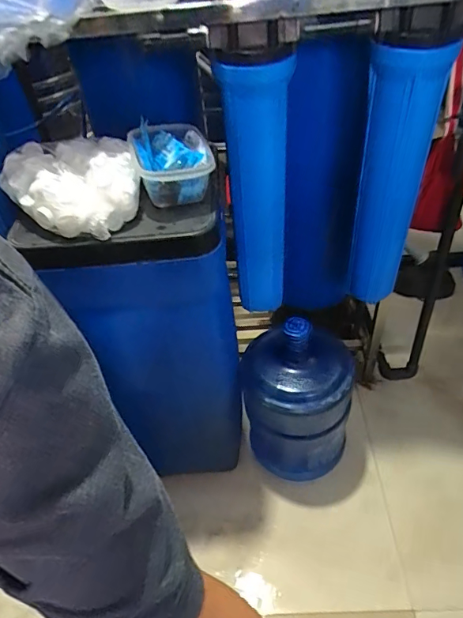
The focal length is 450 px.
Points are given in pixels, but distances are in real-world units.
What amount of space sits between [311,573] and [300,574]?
2.6cm

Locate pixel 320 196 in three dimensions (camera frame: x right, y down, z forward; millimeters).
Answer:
(296, -374, 1496)

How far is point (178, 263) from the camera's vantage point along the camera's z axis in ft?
2.243

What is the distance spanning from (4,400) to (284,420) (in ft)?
2.769

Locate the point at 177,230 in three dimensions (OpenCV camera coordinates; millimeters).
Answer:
(-81, -117, 670)

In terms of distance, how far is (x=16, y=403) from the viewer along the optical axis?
0.166 meters

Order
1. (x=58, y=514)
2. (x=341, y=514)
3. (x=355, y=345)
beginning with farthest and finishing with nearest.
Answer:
(x=355, y=345) → (x=341, y=514) → (x=58, y=514)

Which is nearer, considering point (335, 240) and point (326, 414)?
point (326, 414)

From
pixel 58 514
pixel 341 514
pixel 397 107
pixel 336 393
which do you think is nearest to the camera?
pixel 58 514

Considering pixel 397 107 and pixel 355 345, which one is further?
pixel 355 345

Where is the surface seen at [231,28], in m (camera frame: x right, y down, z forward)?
(-0.001, -0.391, 0.629)

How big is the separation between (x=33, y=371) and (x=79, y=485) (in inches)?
2.27

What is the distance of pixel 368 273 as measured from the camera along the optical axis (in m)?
1.381

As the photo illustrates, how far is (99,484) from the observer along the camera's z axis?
0.200m

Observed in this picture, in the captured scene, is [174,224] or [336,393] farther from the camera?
[336,393]

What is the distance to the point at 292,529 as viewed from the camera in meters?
1.080

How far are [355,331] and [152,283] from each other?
901 millimetres

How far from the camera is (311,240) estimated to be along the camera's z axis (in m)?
1.609

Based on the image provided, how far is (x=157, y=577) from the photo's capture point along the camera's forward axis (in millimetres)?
228

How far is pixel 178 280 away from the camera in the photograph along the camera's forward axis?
696mm

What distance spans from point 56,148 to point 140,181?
15.9 centimetres

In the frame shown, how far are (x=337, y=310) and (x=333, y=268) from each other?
0.470 feet

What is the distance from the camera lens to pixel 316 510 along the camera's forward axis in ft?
3.655
